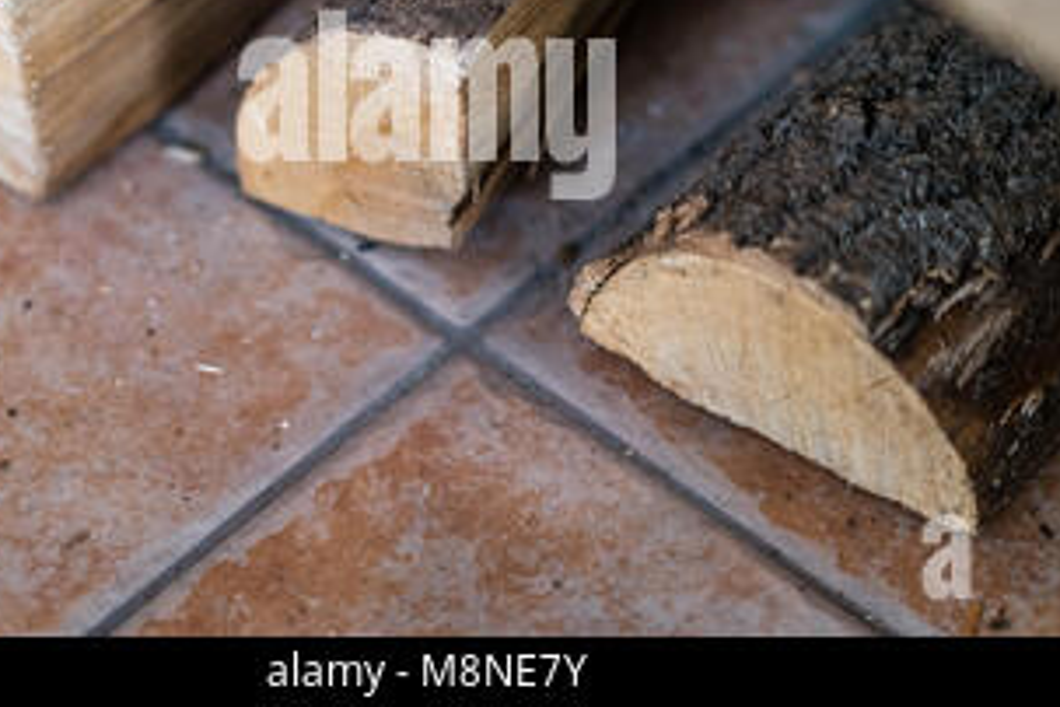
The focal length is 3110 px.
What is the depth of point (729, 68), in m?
1.025
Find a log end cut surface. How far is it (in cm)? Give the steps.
Location: (774, 365)
Endpoints: (596, 264), (977, 509)
Apparent size = √((977 − 596)² + (509 − 264)²) = 453 px
True size ≈ 12.5 cm
Depth = focal length × true size / apparent size = 3110 × 12.5 / 453 = 85.8 cm
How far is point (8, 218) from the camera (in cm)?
96.8
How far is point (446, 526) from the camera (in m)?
0.874
